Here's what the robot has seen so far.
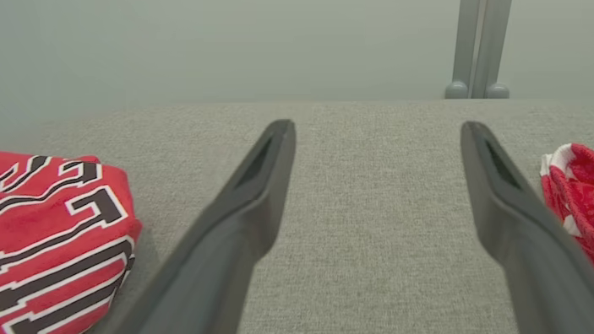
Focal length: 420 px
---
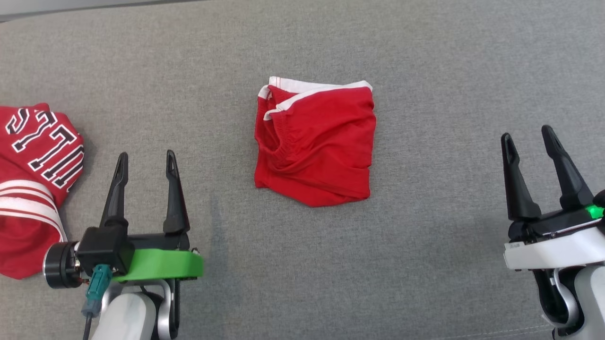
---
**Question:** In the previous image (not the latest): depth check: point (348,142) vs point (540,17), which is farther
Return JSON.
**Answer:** {"answer": "point (540,17)"}

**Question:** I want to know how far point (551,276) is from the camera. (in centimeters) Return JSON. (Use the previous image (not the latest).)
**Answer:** {"answer_cm": 6.2}

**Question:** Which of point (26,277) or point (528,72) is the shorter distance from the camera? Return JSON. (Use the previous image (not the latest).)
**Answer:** {"answer": "point (26,277)"}

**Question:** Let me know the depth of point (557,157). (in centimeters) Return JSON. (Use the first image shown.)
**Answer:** {"answer_cm": 22.4}

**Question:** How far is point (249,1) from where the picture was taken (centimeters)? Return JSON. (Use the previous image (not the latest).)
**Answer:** {"answer_cm": 63.3}

